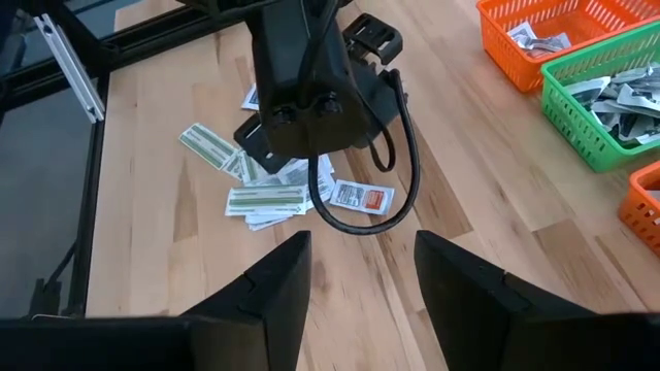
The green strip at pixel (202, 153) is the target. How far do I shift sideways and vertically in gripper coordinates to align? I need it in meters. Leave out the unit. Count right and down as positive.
-0.180, 0.053
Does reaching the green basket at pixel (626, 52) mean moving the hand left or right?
right
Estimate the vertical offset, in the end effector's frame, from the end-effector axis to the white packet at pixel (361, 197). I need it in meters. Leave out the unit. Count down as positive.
0.078
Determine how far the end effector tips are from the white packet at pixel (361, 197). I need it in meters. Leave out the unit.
0.239
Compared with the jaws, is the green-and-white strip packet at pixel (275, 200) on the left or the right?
left
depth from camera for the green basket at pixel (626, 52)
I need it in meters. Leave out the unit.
0.326
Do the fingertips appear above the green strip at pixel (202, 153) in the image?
no
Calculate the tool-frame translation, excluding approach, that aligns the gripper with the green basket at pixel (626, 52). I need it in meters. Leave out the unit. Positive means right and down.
0.276, -0.065
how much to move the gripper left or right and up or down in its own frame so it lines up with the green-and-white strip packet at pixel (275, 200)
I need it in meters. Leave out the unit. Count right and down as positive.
-0.076, 0.086
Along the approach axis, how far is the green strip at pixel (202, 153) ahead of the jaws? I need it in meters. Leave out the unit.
0.313
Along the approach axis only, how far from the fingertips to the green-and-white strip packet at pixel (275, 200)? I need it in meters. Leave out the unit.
0.237
